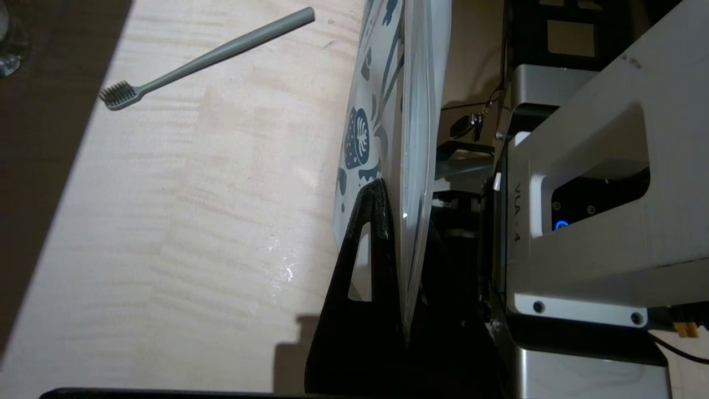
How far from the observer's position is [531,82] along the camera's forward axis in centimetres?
40.4

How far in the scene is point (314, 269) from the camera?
25.2cm

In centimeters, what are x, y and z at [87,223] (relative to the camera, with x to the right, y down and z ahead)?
(-18.6, 1.4, 24.8)

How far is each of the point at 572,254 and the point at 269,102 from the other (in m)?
0.255

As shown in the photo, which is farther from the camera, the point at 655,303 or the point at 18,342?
the point at 655,303

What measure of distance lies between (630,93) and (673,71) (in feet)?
0.102

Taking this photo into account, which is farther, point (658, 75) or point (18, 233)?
point (18, 233)

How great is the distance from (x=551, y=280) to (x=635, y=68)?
160 millimetres

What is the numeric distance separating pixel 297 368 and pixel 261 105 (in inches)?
7.57

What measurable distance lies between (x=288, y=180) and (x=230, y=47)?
0.119m

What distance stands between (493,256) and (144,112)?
0.368 metres

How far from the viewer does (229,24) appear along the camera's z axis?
0.296 m

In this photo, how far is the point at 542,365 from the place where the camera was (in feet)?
1.069

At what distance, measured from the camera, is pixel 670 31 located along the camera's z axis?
0.194m

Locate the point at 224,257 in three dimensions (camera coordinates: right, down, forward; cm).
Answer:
(-9.0, 3.7, 24.8)

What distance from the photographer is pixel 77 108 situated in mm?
269

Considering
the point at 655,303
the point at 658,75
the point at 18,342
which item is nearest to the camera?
the point at 658,75

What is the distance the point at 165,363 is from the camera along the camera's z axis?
9.00 inches

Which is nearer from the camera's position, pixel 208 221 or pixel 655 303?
pixel 208 221

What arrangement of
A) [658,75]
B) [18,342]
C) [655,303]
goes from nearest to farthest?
[658,75] < [18,342] < [655,303]

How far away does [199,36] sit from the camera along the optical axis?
0.291 meters

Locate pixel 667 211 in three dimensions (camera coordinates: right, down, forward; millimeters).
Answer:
(159, 4, 183)

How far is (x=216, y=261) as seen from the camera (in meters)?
0.247
